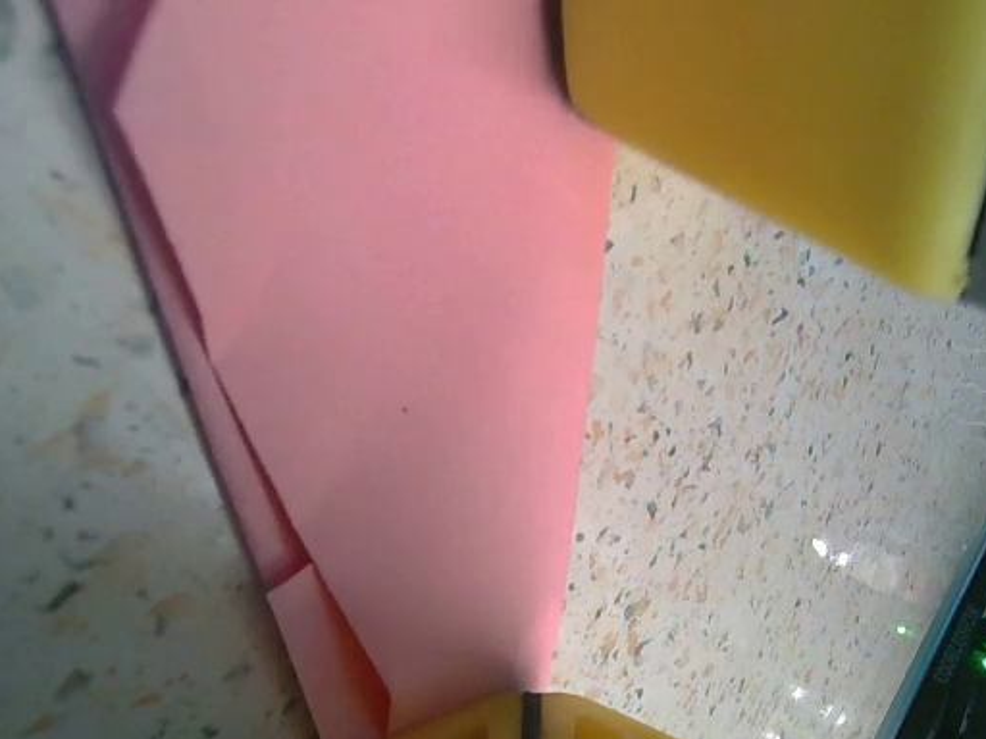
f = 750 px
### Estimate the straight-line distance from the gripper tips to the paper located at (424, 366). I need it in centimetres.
approximately 5.0 centimetres

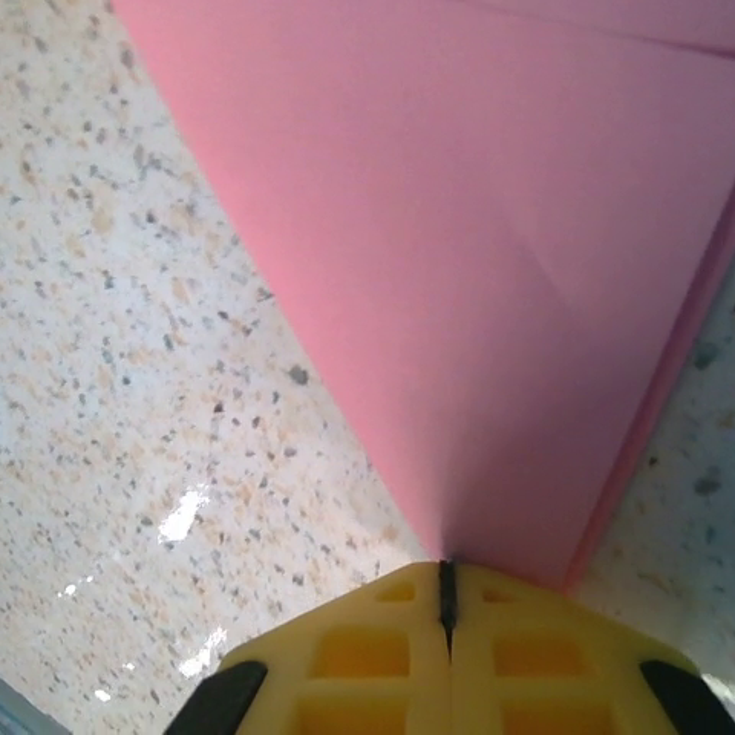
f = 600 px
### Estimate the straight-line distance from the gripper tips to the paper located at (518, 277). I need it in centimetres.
approximately 5.1 centimetres

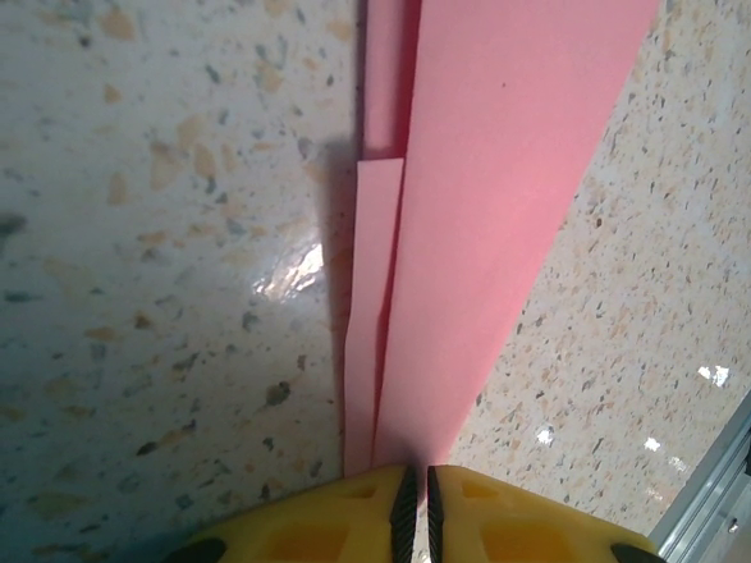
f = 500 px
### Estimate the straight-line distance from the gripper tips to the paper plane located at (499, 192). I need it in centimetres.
approximately 5.6 centimetres

